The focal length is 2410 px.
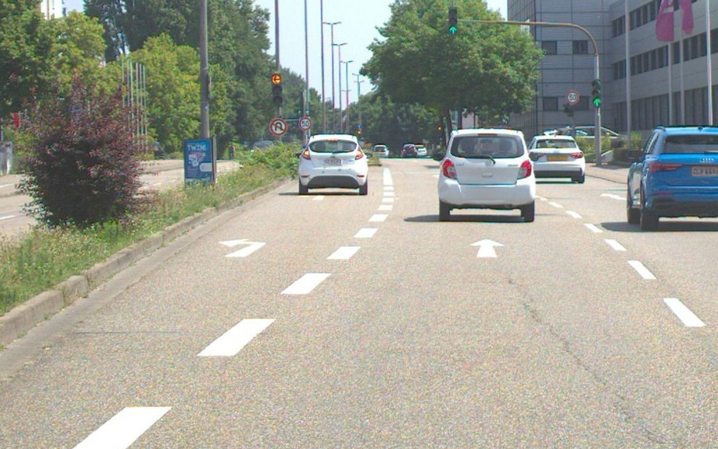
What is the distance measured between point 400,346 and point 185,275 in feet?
28.6

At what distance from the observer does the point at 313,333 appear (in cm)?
1897

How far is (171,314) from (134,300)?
1.84 m

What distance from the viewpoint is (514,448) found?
1201cm

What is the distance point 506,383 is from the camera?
15.1 metres

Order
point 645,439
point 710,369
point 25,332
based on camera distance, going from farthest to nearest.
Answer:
point 25,332, point 710,369, point 645,439

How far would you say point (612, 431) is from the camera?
41.5 ft

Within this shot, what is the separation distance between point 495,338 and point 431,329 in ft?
2.69

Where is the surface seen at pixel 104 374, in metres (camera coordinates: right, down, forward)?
(-1.64, 0.96, 15.73)

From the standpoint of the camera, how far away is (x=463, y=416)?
13428 millimetres

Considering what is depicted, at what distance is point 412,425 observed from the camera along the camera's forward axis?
43.0ft

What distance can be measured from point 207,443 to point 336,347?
546 cm

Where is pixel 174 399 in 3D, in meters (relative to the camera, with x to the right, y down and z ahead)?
(-1.08, 1.02, 14.30)

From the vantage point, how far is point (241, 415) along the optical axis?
1342 cm

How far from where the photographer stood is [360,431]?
500 inches

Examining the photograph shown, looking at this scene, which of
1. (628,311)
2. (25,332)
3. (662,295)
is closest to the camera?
(25,332)

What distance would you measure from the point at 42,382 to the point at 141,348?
2.31 metres

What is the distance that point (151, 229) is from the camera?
95.1 feet

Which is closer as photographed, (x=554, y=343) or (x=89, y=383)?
(x=89, y=383)

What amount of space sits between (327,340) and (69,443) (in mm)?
5997

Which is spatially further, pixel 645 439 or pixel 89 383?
pixel 89 383

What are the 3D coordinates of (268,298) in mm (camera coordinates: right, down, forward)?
(-851, 690, 22803)

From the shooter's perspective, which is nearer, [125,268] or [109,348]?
[109,348]
